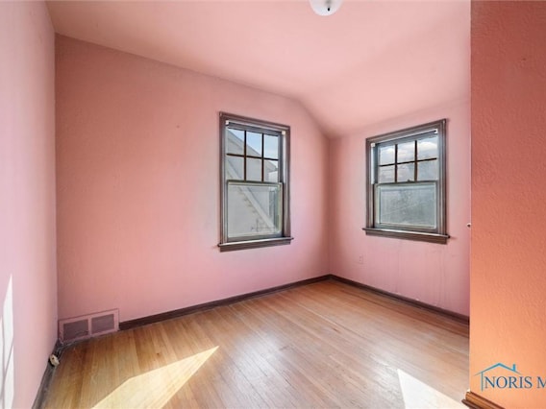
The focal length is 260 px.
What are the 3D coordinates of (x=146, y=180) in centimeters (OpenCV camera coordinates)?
(-121, -23, 251)

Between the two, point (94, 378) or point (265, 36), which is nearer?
point (94, 378)

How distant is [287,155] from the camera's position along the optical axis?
350cm

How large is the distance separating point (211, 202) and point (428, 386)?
238cm

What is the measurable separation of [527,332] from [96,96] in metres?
3.35

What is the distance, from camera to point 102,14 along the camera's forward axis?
1.97m

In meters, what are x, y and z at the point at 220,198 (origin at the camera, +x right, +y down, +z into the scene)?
(-0.59, -0.07, 2.94)

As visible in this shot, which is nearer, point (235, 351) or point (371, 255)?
point (235, 351)

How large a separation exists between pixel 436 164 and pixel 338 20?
1802mm

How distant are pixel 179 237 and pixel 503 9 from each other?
2.86m

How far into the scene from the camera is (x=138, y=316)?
8.18ft

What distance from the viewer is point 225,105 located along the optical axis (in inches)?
117

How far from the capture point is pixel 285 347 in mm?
2136

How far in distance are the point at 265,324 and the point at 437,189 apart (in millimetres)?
2261

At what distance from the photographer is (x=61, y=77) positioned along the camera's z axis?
2.17m

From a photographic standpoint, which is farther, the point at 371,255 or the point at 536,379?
the point at 371,255

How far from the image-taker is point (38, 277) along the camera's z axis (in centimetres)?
164

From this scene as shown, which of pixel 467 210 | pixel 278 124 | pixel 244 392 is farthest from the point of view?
pixel 278 124

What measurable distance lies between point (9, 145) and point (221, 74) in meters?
2.13

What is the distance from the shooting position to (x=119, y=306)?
2.41 metres

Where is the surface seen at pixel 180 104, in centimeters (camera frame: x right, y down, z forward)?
(-95, -103, 269)

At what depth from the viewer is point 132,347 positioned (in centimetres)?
215

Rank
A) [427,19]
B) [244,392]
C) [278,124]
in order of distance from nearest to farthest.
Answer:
[244,392], [427,19], [278,124]
